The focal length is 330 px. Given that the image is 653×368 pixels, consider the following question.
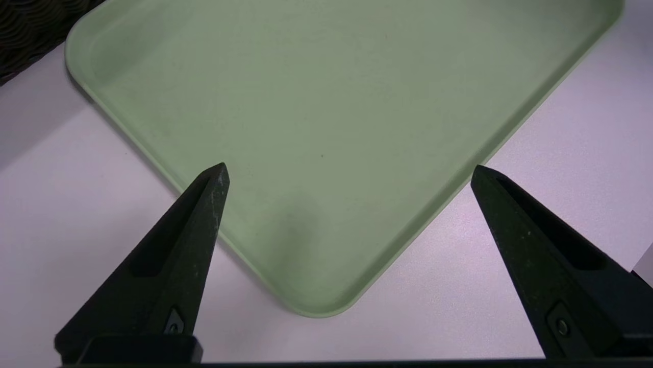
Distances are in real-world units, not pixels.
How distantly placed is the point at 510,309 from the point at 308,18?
10.52 inches

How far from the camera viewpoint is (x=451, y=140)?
0.25 m

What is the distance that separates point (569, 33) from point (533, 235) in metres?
0.28

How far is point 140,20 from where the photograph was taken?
242 millimetres

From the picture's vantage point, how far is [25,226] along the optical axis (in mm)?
214

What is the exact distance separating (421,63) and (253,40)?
13.2 centimetres

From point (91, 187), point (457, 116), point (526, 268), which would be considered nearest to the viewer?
point (526, 268)

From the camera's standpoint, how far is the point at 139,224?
221mm

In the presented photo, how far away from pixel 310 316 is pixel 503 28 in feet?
0.90

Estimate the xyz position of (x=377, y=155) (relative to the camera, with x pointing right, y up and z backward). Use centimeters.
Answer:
(3.8, 2.3, -24.4)

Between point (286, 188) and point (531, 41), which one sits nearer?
point (286, 188)

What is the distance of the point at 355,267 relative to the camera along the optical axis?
0.23 metres

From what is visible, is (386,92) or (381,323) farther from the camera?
(386,92)

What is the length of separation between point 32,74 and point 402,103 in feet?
0.88

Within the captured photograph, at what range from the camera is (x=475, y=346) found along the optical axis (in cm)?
23.0

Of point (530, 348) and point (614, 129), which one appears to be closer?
point (530, 348)

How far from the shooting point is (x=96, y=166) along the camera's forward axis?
22.4 centimetres

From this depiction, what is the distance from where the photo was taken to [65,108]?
0.748ft

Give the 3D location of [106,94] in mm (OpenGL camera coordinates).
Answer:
(-155, 65, -231)

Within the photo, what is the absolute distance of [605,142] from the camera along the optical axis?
0.27 meters

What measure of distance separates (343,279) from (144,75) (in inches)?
8.01

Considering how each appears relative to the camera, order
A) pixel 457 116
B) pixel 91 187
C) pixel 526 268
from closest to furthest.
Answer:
pixel 526 268 < pixel 91 187 < pixel 457 116

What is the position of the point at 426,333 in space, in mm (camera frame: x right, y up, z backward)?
(70, -103, -228)
